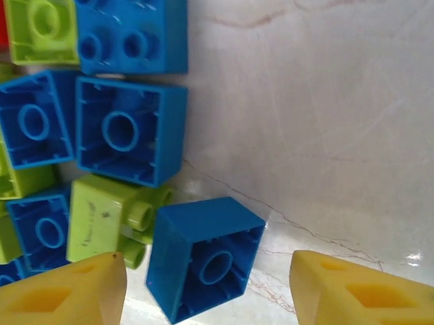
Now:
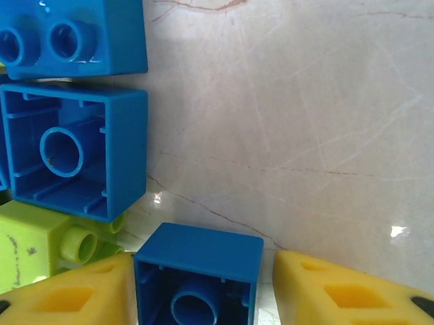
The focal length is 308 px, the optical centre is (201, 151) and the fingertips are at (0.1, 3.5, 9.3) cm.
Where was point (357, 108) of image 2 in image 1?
[354, 107]
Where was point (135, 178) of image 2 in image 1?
[175, 156]
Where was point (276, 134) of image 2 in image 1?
[289, 126]
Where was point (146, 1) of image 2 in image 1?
[191, 18]
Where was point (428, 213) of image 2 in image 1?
[411, 194]
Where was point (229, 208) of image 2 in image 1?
[247, 186]
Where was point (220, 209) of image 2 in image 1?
[240, 188]
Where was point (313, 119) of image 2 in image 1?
[319, 115]
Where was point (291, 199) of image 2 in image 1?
[299, 180]
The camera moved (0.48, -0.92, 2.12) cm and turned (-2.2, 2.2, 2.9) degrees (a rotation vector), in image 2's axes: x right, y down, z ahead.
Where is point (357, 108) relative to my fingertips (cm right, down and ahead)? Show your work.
Match in image 1: (354, 107)
Lens distortion: small
Corrected for the turn = (354, 107) rotated by (2.2, -2.2, -2.9) degrees = (338, 88)
Disparity in y = 88 - 108 = -20 px
Pixels from centre = 88 - 151 = -63 px
Depth = (focal length × move down - pixels from centre × move ahead) / disparity = (308 × (-0.92) - (-63) × 2.12) / (-20) = (-283.36 - (-133.56)) / (-20) = -149.8 / (-20) = 7.5 cm
Right of the camera = (x - centre x) × depth / focal length = (357 - 201) × 7.5 / 308 = 3.8 cm
Down from the camera = (y - centre y) × depth / focal length = (108 - 151) × 7.5 / 308 = -1.0 cm
Offset = (right, down, depth) - fingertips = (3.8, -1.0, 7.5) - (0.1, 3.5, 9.3) = (3.7, -4.5, -1.8) cm
Between the fingers? no
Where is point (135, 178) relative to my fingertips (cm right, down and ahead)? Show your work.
Match in image 1: (175, 156)
Lens distortion: small
Corrected for the turn = (175, 156) rotated by (2.2, -2.2, -2.9) degrees = (163, 146)
Disparity in y = 146 - 178 = -32 px
Pixels from centre = 146 - 151 = -5 px
Depth = (focal length × move down - pixels from centre × move ahead) / disparity = (308 × (-0.92) - (-5) × 2.12) / (-32) = (-283.36 - (-10.6)) / (-32) = -272.76 / (-32) = 8.5 cm
Right of the camera = (x - centre x) × depth / focal length = (135 - 201) × 8.5 / 308 = -1.8 cm
Down from the camera = (y - centre y) × depth / focal length = (178 - 151) × 8.5 / 308 = 0.7 cm
Offset = (right, down, depth) - fingertips = (-1.8, 0.7, 8.5) - (0.1, 3.5, 9.3) = (-1.9, -2.8, -0.8) cm
Between the fingers? no
